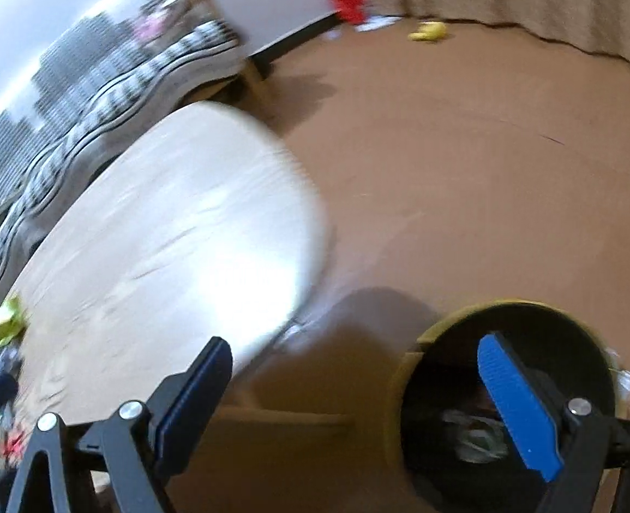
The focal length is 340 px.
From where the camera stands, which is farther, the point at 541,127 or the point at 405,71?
the point at 405,71

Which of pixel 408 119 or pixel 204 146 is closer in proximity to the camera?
pixel 204 146

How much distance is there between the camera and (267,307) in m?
0.193

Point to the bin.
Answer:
(412, 357)

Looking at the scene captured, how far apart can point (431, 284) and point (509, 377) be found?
1.887ft

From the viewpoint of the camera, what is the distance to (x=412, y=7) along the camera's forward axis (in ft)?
4.822

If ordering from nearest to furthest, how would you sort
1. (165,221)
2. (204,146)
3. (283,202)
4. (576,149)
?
(283,202) < (165,221) < (204,146) < (576,149)

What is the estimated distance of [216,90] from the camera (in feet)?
3.482

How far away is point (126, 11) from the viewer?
3.536 feet

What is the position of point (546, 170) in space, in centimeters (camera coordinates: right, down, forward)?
(56.2, -21.2, 65.7)

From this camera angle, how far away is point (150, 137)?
488 mm

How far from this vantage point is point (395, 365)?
57.5cm

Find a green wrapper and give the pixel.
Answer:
(9, 322)

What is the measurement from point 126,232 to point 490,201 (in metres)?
0.709

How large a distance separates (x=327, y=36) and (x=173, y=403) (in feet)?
7.245

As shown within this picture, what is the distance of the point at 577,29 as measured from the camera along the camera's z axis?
79.5cm

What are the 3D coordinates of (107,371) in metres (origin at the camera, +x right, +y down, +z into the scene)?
(-0.171, 0.092, 0.222)

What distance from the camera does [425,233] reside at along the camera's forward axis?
0.706 meters

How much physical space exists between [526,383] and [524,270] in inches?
23.49
